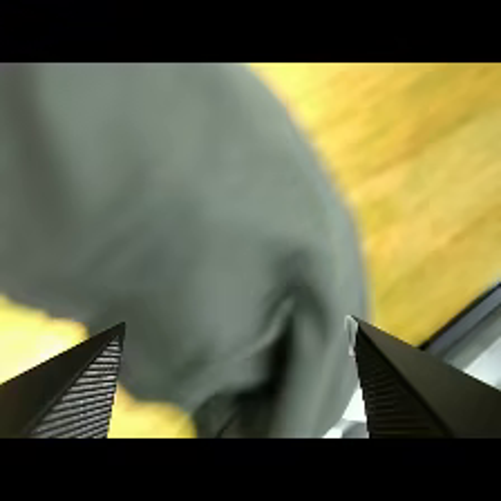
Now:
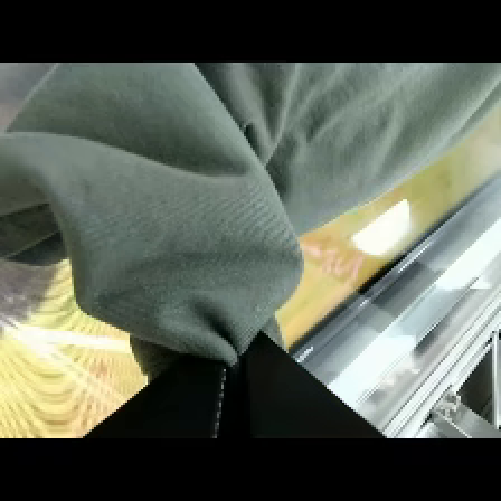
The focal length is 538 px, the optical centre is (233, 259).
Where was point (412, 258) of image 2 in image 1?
[467, 322]
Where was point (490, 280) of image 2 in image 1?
out of view
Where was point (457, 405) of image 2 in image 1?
out of view
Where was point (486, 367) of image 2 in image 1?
out of view
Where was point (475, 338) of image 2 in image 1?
out of view
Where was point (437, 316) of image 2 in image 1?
out of view
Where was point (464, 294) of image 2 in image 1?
out of view
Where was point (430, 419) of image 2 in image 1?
out of view
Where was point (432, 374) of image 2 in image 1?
out of view
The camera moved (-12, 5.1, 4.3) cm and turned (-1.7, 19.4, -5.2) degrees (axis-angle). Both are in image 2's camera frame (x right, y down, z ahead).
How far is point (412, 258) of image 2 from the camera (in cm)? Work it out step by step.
Same point in image 1: (467, 322)
Lens distortion: small
Without the rotation = (467, 322) rotated by (1.7, -19.4, 5.2) degrees = (266, 313)
Shift in x = 266 - 412 = -146 px
Pixels from centre = 266 - 233 = 33 px
Depth = (focal length * move right - pixels from centre * move ahead) / shift = (538 * (-12) - 33 * 4.3) / (-146) = (-6456 - 141.9) / (-146) = -6597.9 / (-146) = 45.2 cm
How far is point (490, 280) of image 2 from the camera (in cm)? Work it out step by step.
Same point in image 1: out of view, so can't triangulate
Depth by eye ≈ 53.5 cm
